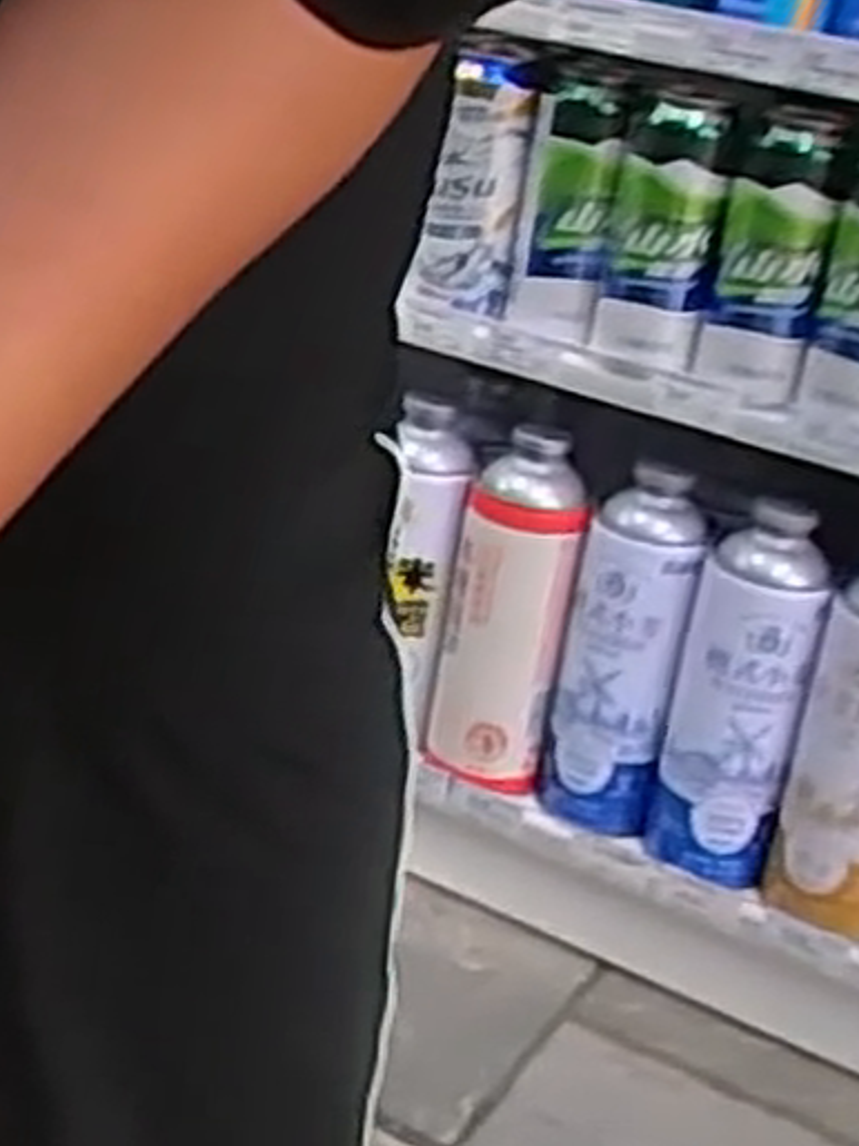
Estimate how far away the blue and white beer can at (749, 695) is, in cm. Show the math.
Opposite edges: (787, 503), (690, 875)
Real span ≈ 24.4 cm
Span in the image = √((787 - 690)² + (875 - 503)²) = 384 px
Focal length ≈ 1680 px
Distance from the camera = focal length × real span / span in the image = 1680 × 24.4 / 384 = 106.8 cm
